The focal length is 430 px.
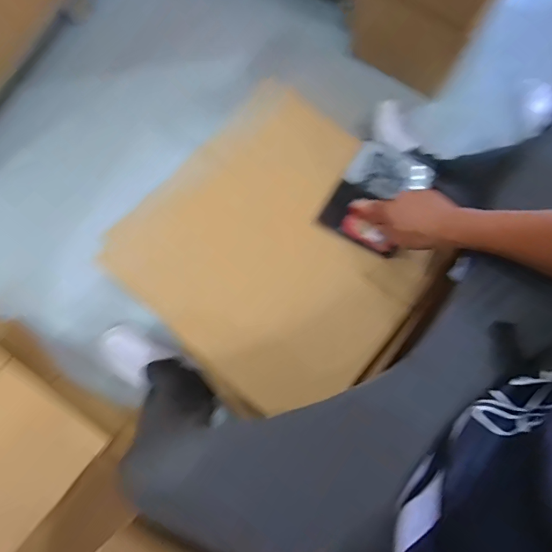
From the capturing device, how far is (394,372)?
1.758 feet

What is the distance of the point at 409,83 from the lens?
1132mm

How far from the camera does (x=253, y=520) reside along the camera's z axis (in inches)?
18.49

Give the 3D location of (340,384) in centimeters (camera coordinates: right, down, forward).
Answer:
(10.3, 17.3, 68.3)

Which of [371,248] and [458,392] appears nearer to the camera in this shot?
[458,392]

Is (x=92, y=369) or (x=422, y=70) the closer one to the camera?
(x=92, y=369)

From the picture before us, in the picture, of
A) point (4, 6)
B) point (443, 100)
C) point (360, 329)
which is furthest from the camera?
point (443, 100)

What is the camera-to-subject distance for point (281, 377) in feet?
2.284

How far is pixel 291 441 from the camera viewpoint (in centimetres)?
51.8

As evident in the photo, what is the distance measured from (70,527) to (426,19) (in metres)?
1.238

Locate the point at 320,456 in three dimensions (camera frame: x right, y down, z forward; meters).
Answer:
(0.053, 0.217, 0.513)

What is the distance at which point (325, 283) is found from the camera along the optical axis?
0.729 metres

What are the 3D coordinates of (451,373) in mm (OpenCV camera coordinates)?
(212, 118, 515)

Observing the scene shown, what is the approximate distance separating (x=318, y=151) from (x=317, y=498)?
0.570 m

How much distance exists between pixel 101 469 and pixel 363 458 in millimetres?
567

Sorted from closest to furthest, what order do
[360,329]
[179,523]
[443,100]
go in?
[179,523] < [360,329] < [443,100]

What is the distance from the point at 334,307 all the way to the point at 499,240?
0.272 meters

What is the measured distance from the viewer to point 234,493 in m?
0.479

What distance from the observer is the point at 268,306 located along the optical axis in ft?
2.419

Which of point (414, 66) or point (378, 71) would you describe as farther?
point (378, 71)

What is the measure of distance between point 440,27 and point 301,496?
992 mm

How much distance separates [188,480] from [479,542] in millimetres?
308

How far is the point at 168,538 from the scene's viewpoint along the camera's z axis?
1.626 feet
